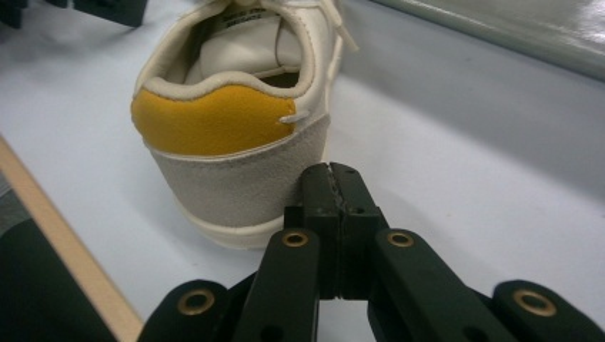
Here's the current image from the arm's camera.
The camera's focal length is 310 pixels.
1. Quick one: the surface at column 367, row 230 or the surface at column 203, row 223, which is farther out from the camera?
the surface at column 203, row 223
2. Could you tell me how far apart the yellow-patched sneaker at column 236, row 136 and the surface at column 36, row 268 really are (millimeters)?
123 mm
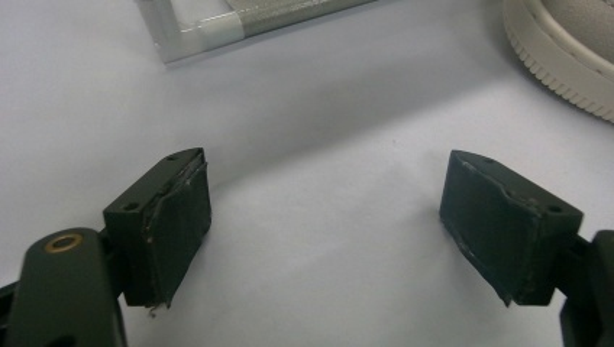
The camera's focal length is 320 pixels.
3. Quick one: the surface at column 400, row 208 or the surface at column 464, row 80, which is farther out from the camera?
the surface at column 464, row 80
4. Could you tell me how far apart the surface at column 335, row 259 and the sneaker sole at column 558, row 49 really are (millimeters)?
124 mm
